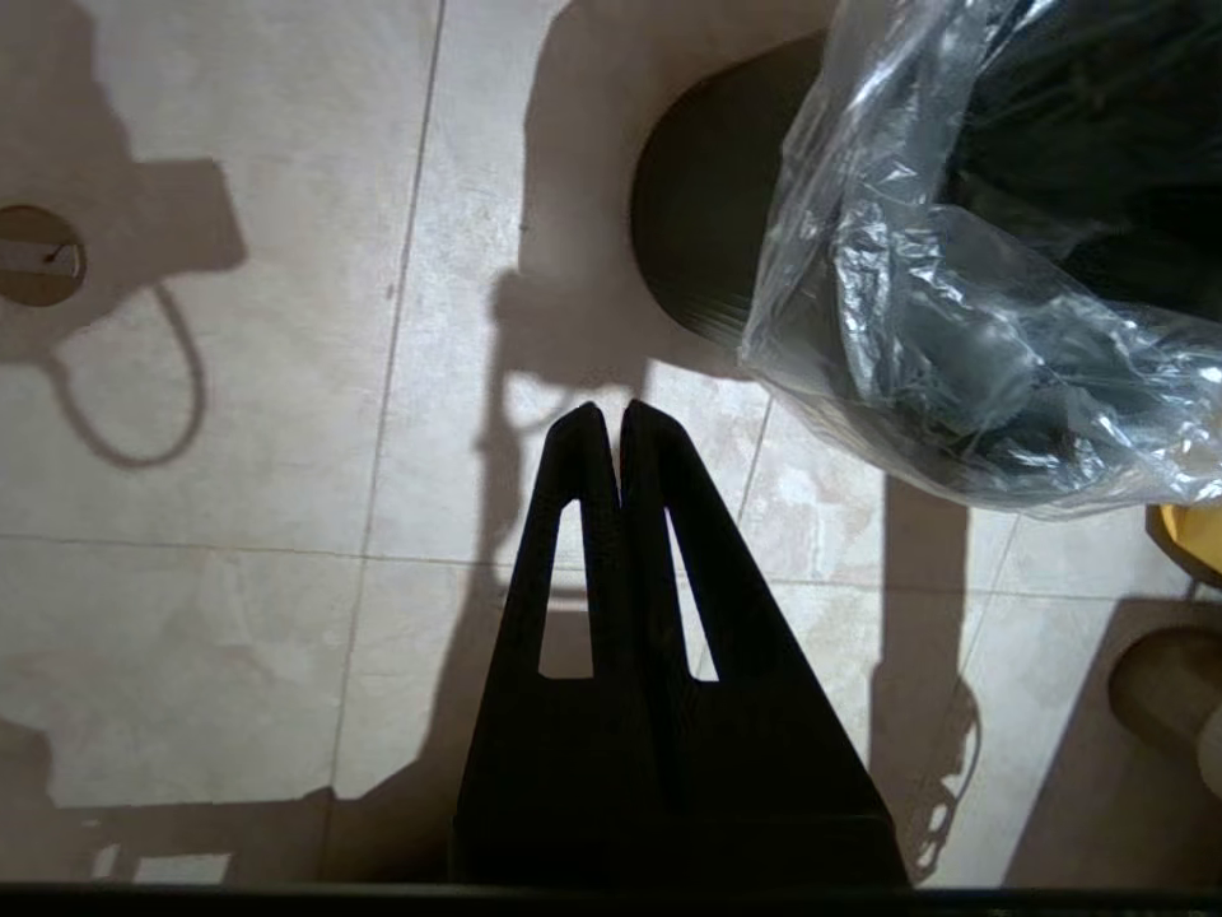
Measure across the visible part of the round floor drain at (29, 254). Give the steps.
Actual size: about 5.9 cm
Endpoints: (29, 206), (29, 306)
Apparent size = 306 - 206 = 100 px
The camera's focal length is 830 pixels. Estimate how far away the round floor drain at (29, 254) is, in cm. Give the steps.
Depth = focal length * actual size / apparent size = 830 * 5.9 / 100 = 49.0 cm
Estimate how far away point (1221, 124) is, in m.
0.355
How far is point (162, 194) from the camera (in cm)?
51.0
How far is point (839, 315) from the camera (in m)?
0.314
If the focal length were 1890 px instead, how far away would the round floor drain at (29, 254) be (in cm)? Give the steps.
Depth = focal length * actual size / apparent size = 1890 * 5.9 / 100 = 111.5 cm
